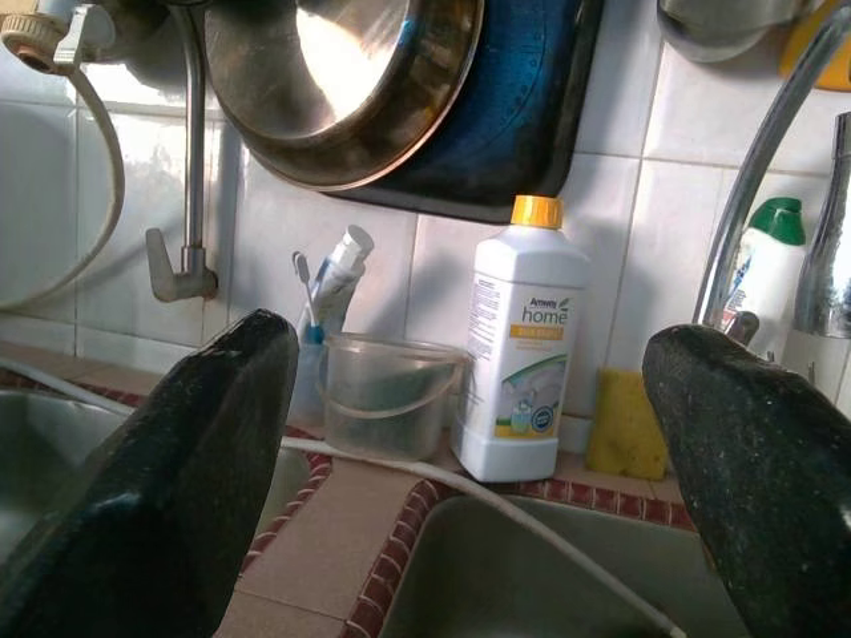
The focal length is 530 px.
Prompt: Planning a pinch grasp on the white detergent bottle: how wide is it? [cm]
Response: 8.3

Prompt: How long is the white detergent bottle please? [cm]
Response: 22.5

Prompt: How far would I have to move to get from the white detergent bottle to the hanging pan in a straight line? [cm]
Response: 25.1

